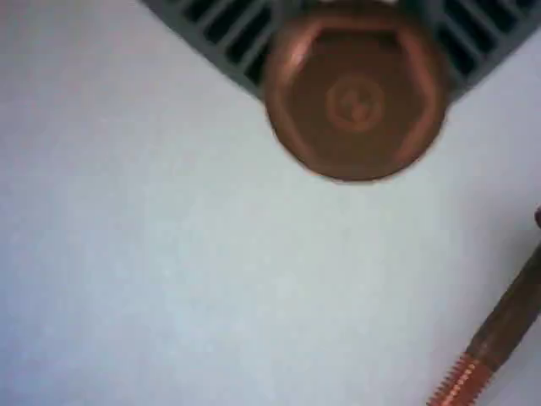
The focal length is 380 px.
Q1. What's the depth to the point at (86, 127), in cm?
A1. around 21.2 centimetres

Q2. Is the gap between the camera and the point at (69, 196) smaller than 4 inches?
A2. no

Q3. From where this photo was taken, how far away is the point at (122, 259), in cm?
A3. around 23.7 centimetres

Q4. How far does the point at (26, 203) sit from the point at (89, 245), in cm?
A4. around 4.3 centimetres

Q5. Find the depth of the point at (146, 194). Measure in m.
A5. around 0.223 metres

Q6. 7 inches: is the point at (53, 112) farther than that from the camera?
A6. yes

